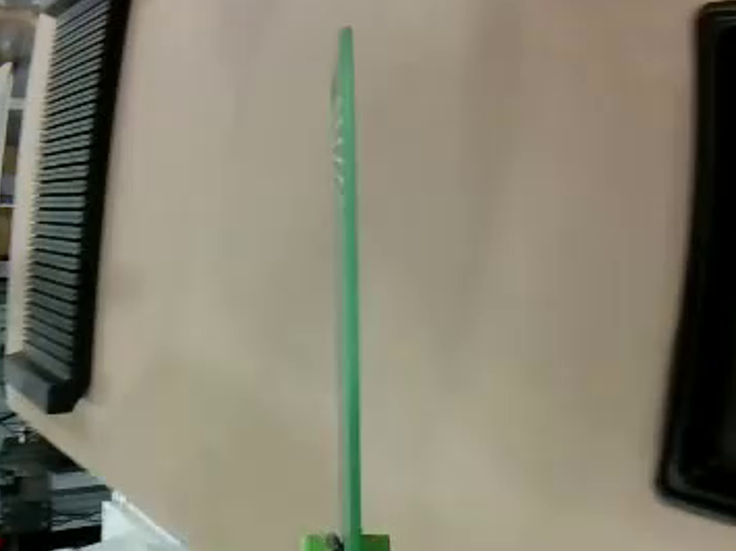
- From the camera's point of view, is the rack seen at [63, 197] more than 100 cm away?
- nope
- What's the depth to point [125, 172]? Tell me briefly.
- The photo places point [125, 172] at a depth of 68.9 cm.
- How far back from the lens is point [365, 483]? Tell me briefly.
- Along the camera's viewing axis, point [365, 483] is 42.2 cm out.
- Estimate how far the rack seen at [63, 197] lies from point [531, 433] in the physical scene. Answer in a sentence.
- The real-world distance between point [531, 433] and the rack seen at [63, 197] is approximately 60.5 cm.
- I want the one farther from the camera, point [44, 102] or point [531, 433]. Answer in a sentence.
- Given point [44, 102] and point [531, 433], the farther one from the lens is point [44, 102].
